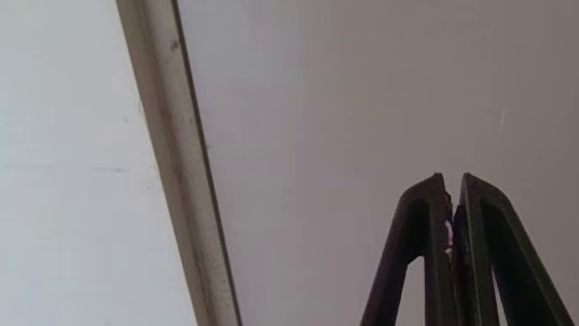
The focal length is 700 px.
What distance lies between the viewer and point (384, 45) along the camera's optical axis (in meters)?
0.562

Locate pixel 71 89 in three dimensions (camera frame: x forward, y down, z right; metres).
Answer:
(0.600, -0.058, -0.172)

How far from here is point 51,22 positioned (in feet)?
1.870

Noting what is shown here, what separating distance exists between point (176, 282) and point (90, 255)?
0.085 metres

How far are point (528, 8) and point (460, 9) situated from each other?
0.051m

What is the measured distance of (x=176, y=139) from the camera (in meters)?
0.645

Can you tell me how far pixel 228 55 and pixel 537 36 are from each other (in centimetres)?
24.7

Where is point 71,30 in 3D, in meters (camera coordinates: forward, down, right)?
(0.570, -0.099, -0.162)

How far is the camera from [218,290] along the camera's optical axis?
74.4 cm

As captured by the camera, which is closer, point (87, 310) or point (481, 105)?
point (481, 105)

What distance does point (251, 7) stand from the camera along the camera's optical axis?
1.854 feet

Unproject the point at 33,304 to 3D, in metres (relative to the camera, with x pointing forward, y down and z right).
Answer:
(0.760, 0.149, -0.263)

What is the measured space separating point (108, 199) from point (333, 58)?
0.244m

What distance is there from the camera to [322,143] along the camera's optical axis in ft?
2.042

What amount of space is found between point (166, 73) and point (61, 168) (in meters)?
0.131

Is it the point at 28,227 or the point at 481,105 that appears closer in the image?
the point at 481,105

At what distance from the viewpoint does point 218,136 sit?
0.637 meters

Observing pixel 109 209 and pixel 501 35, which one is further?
pixel 109 209

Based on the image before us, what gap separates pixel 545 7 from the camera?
0.519 meters

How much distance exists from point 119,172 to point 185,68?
4.38 inches

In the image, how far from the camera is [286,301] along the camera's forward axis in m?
0.738
